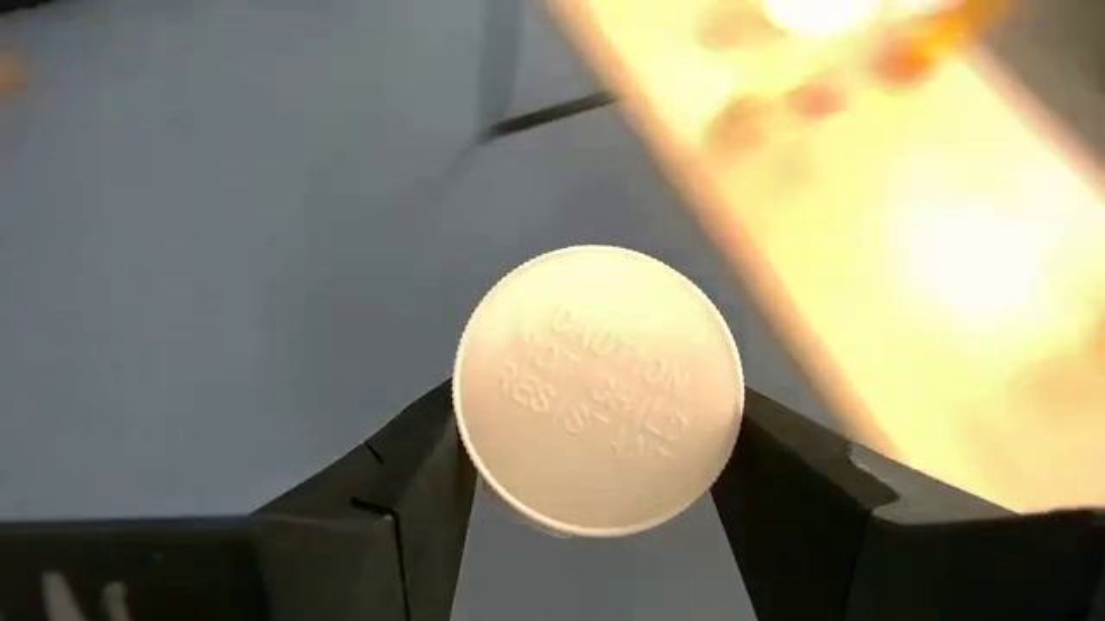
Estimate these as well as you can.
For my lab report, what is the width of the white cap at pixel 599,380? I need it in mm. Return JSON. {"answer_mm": 44}
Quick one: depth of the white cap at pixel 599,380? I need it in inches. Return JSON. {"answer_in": 3.4}
